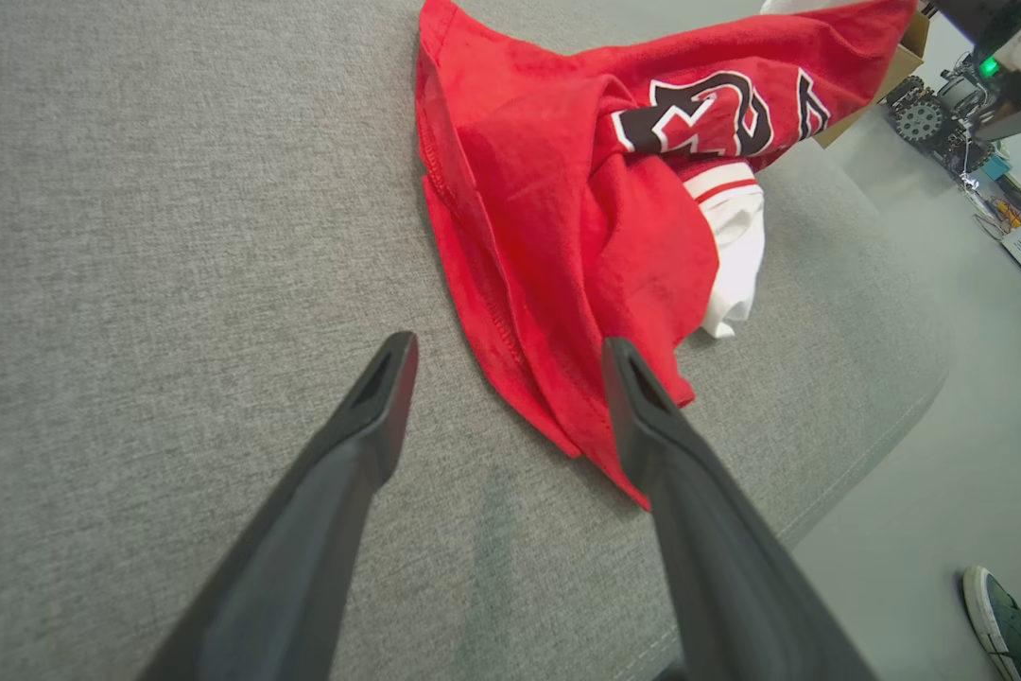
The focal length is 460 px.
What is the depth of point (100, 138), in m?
0.134
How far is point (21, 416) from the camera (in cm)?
9.7
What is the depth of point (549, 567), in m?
0.132
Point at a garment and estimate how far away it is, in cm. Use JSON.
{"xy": [551, 189], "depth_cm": 15.4}
